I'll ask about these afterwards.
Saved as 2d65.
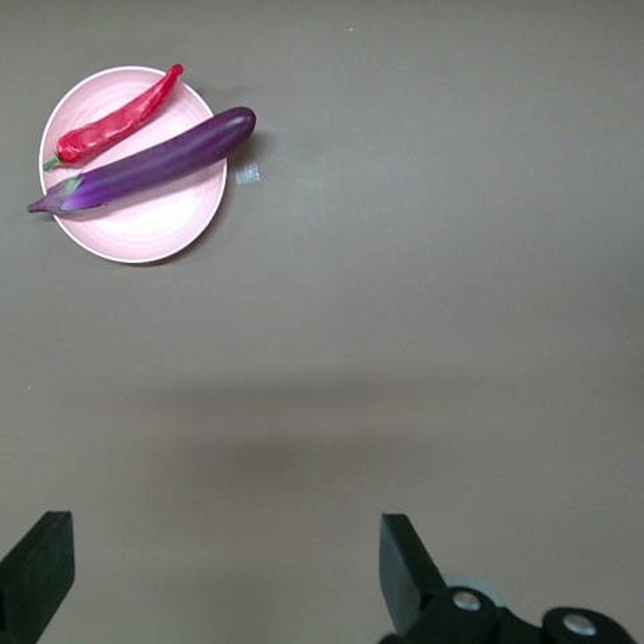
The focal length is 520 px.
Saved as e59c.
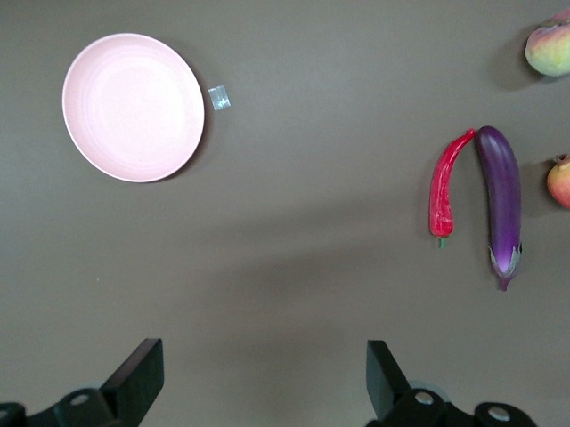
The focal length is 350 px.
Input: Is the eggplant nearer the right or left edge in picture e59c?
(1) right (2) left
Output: (1)
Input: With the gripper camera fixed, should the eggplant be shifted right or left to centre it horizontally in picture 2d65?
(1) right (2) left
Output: (1)
